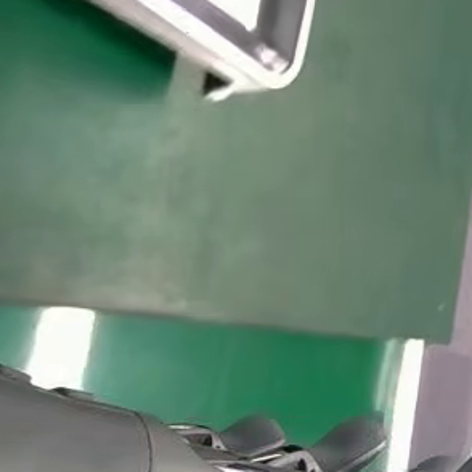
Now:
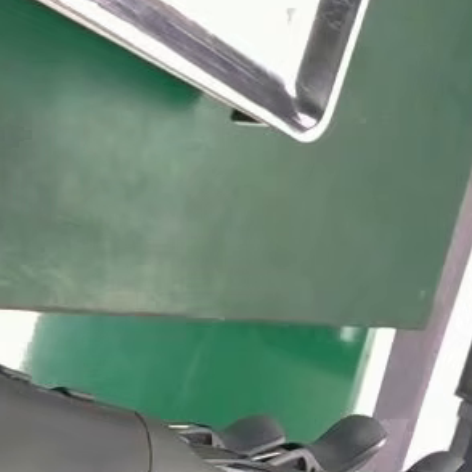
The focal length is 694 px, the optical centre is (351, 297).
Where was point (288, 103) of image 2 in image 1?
[254, 43]
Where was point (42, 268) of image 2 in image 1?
[13, 254]
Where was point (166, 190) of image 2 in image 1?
[145, 177]
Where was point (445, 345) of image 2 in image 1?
out of view
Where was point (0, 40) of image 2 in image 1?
out of view
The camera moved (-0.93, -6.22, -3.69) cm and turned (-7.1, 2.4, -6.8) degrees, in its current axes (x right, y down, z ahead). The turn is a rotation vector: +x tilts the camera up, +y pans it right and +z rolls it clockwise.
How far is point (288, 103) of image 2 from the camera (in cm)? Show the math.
In image 1: (254, 43)
Lens distortion: small
With the camera's turn undone = (254, 43) rotated by (7.1, -2.4, 6.8) degrees = (256, -74)
Shift in y = -74 - 103 = -177 px
Pixels from centre = -74 - 297 = -371 px
Depth = (focal length × move down - pixels from centre × move ahead) / shift = (694 × (-6.22) - (-371) × (-3.69)) / (-177) = (-4316.68 - 1368.99) / (-177) = -5685.67 / (-177) = 32.1 cm
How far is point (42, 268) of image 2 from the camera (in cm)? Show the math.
In image 1: (13, 254)
Lens distortion: small
With the camera's turn undone = (13, 254) rotated by (7.1, -2.4, 6.8) degrees = (-18, 121)
Shift in y = 121 - 268 = -147 px
Pixels from centre = 121 - 297 = -176 px
Depth = (focal length × move down - pixels from centre × move ahead) / shift = (694 × (-6.22) - (-176) × (-3.69)) / (-147) = (-4316.68 - 649.44) / (-147) = -4966.12 / (-147) = 33.8 cm
